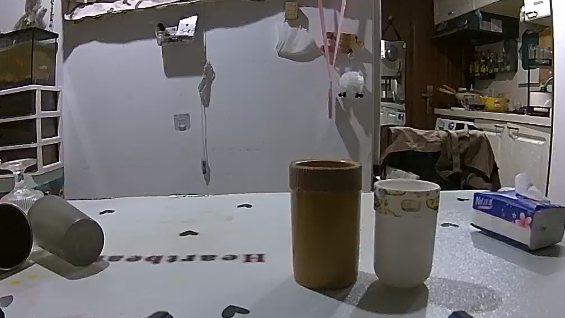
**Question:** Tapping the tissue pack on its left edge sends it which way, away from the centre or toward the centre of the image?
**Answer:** away from the centre

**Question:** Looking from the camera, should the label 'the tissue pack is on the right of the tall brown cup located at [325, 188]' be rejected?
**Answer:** no

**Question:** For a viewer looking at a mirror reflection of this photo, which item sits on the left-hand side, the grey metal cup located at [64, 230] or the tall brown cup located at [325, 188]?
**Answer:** the tall brown cup

